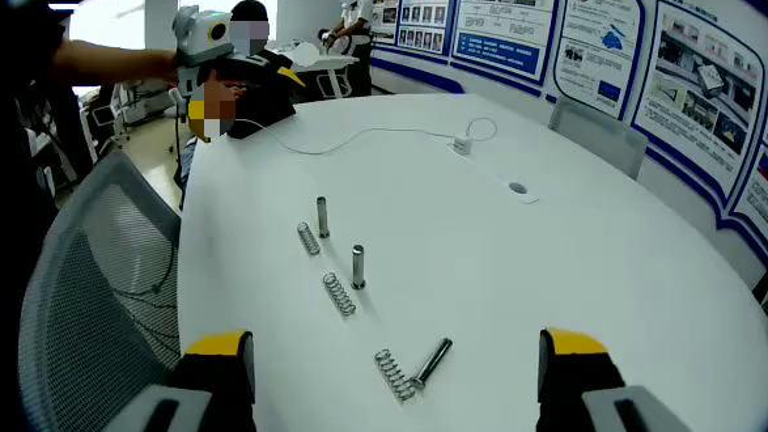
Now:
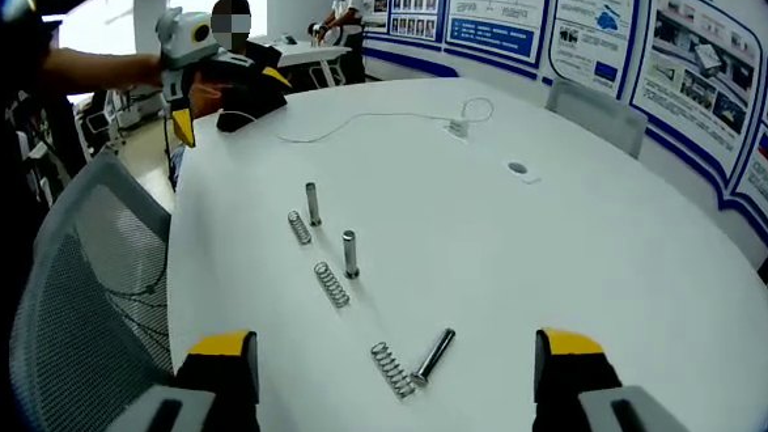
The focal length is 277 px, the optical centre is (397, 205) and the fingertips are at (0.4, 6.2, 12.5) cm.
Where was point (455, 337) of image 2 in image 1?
[451, 346]
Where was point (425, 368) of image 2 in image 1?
[423, 373]
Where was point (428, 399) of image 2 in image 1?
[426, 403]
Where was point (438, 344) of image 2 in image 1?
[436, 352]
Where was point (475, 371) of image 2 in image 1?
[470, 378]
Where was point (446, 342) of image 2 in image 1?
[443, 350]
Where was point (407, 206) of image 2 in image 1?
[411, 222]
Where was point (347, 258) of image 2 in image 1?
[355, 270]
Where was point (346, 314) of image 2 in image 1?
[351, 322]
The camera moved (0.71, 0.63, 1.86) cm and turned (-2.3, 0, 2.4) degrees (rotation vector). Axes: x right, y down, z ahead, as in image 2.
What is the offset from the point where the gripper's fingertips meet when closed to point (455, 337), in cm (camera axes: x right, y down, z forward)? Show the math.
Same point in image 1: (451, 346)
Lens distortion: too large to triangulate
Estimated depth: about 23.2 cm
Right of the camera: about 5.4 cm
Down from the camera: about 12.3 cm
Offset = (right, down, depth) - fingertips = (5.4, 12.3, 23.2) - (0.4, 6.2, 12.5) = (5.0, 6.1, 10.7) cm
Between the fingers? no
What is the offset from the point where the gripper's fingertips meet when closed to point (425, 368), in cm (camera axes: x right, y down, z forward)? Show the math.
Same point in image 1: (423, 373)
Lens distortion: too large to triangulate
Estimated depth: about 20.1 cm
Right of the camera: about 2.4 cm
Down from the camera: about 13.6 cm
Offset = (right, down, depth) - fingertips = (2.4, 13.6, 20.1) - (0.4, 6.2, 12.5) = (2.0, 7.4, 7.6) cm
Between the fingers? no
